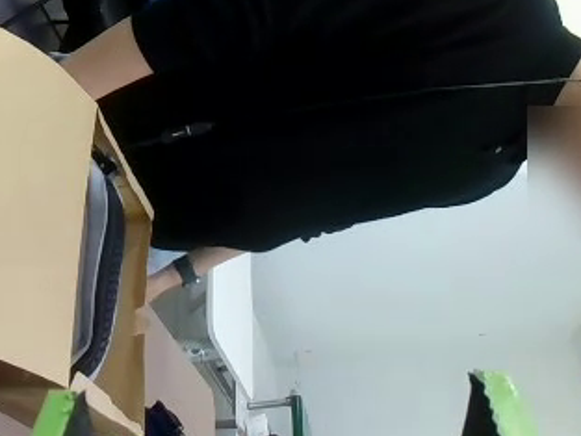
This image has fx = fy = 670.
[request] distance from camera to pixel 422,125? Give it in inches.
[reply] ~31.4 in
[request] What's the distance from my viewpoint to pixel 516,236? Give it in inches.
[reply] ~130.6 in
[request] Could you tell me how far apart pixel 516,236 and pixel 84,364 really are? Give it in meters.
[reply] ~3.126 m
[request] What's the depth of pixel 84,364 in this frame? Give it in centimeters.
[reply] ~48.1 cm
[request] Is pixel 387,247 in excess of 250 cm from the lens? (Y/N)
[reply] Y
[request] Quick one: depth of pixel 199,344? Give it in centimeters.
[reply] ~148.1 cm
